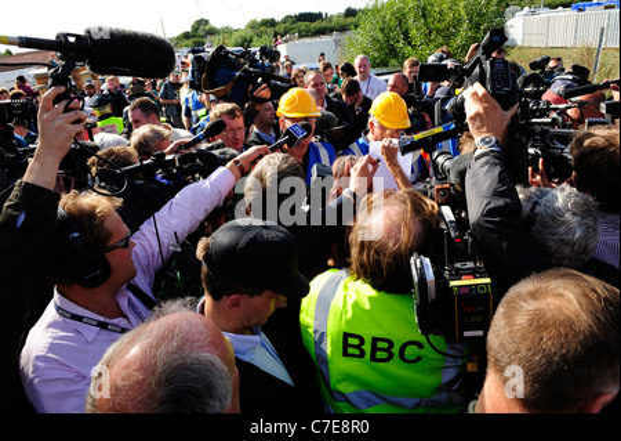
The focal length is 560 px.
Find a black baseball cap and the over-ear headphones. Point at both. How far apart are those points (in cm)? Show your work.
Black baseball cap: at (257, 257), depth ~ 129.0 cm
Over-ear headphones: at (84, 256), depth ~ 131.2 cm
Gap across the image ~ 40.7 cm
Depth gap = 131.2 - 129.0 = 2.2 cm
Distance = sqrt(gap across the image**2 + depth gap**2) = sqrt(40.7**2 + 2.2**2) = 40.8 cm
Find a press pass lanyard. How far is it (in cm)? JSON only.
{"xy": [90, 321], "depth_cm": 135.5}
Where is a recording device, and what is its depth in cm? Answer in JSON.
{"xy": [236, 73], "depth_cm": 292.1}
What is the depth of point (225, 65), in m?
2.935
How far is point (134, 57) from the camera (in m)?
1.339
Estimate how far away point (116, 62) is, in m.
1.316
